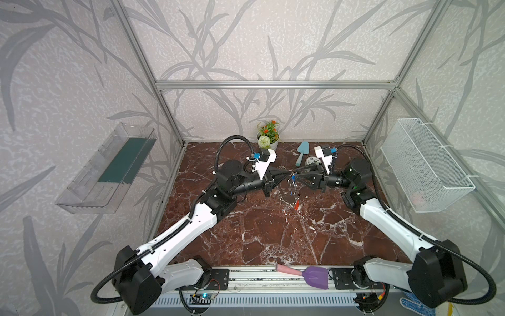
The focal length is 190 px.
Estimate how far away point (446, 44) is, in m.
0.73
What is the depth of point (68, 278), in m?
0.56
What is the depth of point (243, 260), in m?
0.80
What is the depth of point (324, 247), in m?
0.83
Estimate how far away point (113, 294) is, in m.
0.72
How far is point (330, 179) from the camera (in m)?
0.63
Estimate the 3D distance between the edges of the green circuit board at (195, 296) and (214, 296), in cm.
7.5
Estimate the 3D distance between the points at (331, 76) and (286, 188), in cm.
61.3
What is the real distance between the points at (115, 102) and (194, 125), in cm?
47.3
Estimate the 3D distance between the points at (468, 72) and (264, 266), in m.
1.01
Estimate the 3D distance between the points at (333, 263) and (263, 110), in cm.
83.2
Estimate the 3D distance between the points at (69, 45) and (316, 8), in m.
0.83
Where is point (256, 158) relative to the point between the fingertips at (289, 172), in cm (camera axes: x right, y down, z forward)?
-10.5, -4.7, -7.5
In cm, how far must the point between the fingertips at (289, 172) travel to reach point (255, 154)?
15.2
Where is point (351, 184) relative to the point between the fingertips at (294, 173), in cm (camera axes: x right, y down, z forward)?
16.5, 2.9, -6.4
